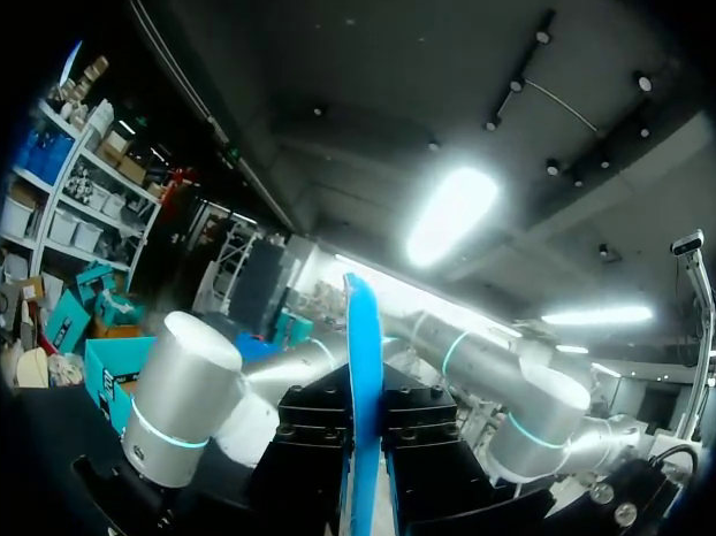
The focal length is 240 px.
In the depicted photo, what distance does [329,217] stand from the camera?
5672mm

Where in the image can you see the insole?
[364,375]

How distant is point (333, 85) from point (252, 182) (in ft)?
8.517

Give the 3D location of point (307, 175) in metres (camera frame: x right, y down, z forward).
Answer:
(-0.926, -1.704, 4.189)

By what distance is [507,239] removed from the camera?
114.87 inches

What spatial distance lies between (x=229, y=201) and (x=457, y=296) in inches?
210.53

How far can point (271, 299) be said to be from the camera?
67.87 inches

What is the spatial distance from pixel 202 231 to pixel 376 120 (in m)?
3.598

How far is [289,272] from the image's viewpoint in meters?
1.935

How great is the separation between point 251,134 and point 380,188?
2.110 meters

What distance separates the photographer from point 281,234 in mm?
6086

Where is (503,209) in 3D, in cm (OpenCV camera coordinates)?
(181.8, -75.2, 261.0)

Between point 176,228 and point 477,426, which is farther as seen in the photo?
point 176,228

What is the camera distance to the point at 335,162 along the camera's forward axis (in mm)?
3471

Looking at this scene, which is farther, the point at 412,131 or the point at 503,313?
the point at 503,313

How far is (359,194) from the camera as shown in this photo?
4.076 meters

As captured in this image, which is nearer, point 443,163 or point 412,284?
point 443,163

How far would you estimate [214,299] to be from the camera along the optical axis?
11.571 ft
